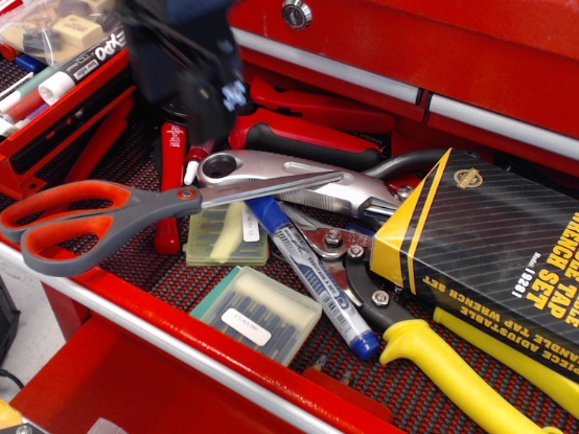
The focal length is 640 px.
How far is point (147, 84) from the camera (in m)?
0.362
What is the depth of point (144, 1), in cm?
30.4
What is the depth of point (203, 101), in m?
0.302
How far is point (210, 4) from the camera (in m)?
0.303
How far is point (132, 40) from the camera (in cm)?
33.7
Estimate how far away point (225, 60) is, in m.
0.280
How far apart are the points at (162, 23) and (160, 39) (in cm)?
3.0
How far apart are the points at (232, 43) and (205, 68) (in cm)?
1.9
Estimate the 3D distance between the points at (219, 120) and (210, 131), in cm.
0.7
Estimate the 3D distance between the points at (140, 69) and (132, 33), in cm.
2.4
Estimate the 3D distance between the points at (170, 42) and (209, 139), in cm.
5.3
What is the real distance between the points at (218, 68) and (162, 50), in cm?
7.3
